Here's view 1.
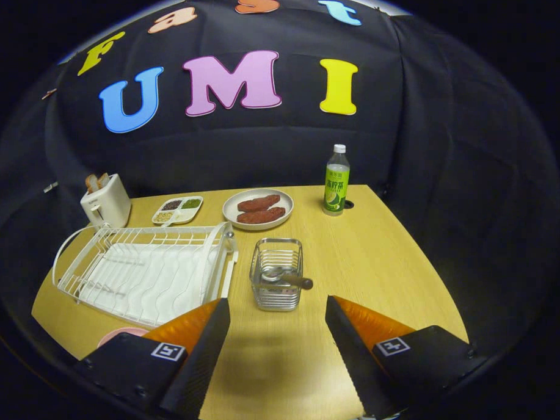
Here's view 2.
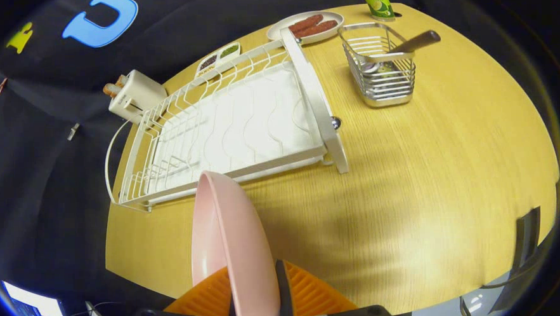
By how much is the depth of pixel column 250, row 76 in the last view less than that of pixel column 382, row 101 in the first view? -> 258 mm
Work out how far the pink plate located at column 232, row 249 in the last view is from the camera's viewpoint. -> 84 mm
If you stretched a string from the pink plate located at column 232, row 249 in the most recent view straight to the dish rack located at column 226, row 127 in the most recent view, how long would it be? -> 303 mm
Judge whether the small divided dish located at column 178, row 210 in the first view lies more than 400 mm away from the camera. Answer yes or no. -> Yes
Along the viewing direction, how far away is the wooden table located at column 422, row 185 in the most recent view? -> 190 mm
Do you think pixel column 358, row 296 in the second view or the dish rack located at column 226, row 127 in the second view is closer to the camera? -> Pixel column 358, row 296 in the second view
